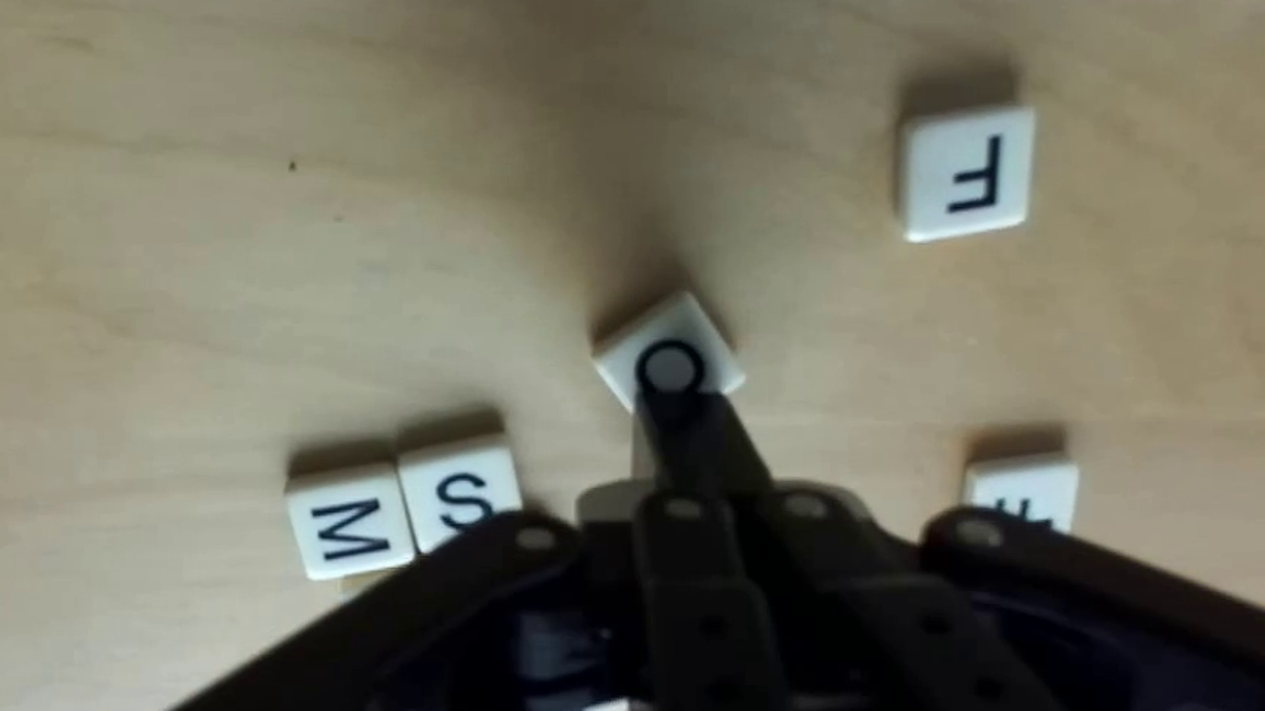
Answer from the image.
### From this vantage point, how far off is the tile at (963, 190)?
Around 15.8 cm

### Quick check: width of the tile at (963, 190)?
Around 1.9 cm

